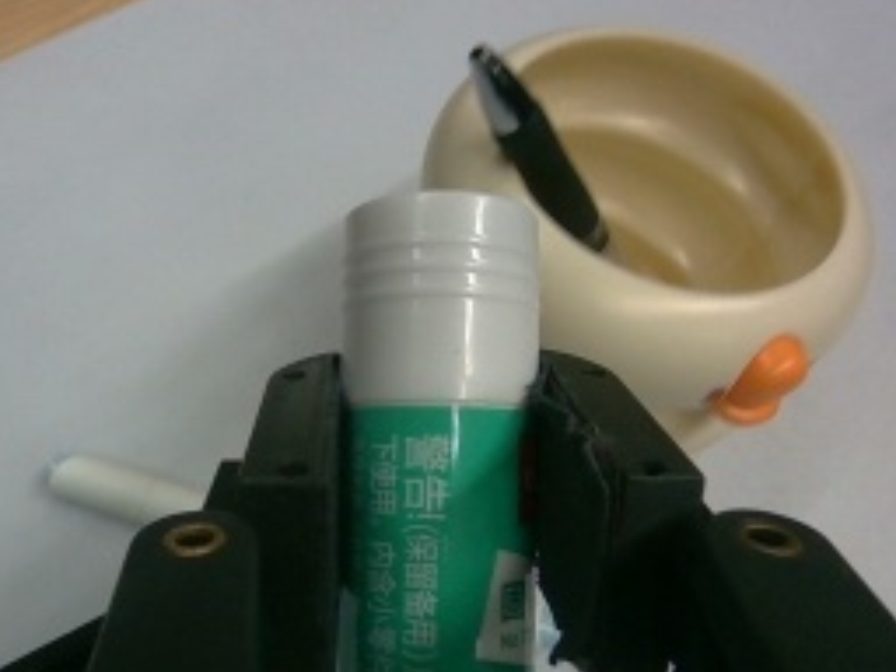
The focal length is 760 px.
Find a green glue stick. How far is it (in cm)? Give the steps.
Position in the image: (442, 243)
Opposite edges: (352, 501), (516, 504)
Size in the image = √((516 − 352)² + (504 − 501)²) = 164 px
Physical size ≈ 1.8 cm
Depth = focal length × physical size ÷ size in the image = 760 × 1.8 ÷ 164 = 8.3 cm
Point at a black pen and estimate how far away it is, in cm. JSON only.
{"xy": [519, 127], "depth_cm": 14.6}
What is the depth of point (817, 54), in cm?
35.3
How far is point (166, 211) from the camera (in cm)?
26.7
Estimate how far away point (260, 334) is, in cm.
24.7
